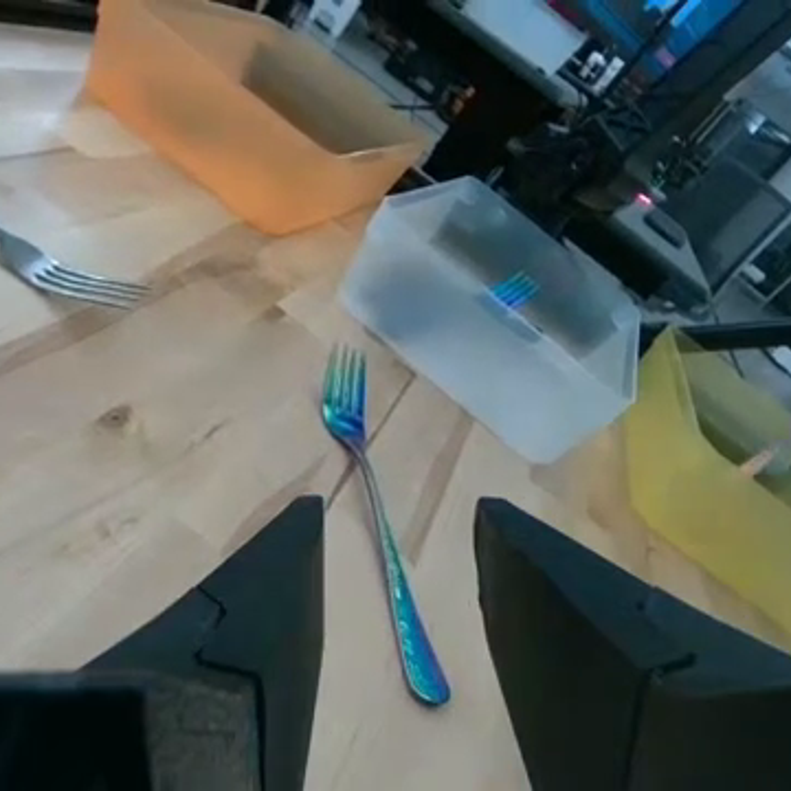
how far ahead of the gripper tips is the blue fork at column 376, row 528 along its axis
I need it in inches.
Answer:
7
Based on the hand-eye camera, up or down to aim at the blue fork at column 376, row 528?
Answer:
down
